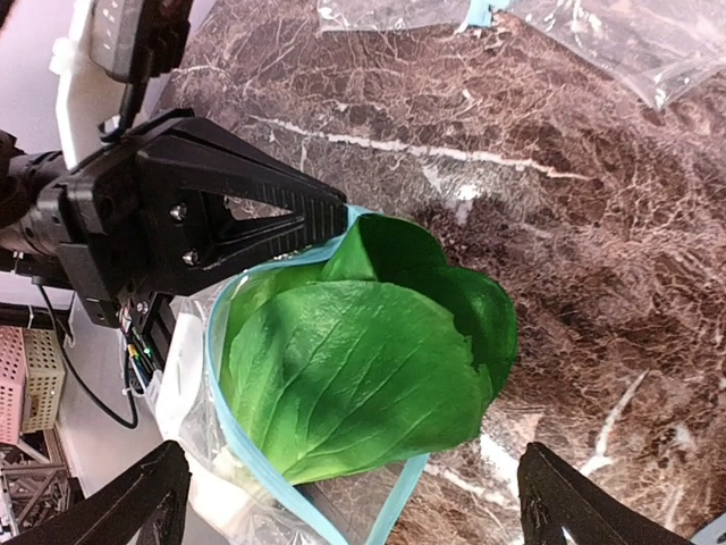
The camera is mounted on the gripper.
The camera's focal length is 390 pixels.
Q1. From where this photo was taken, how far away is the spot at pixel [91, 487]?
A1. Looks like 474 mm.

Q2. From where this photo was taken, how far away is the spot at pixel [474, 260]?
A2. Looks like 195 mm.

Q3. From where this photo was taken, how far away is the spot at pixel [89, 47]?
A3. Looks like 98 mm.

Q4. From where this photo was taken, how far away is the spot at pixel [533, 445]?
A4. Looks like 87 mm.

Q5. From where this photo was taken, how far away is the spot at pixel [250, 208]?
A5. Looks like 306 mm.

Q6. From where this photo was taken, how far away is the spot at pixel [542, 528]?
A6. Looks like 76 mm.

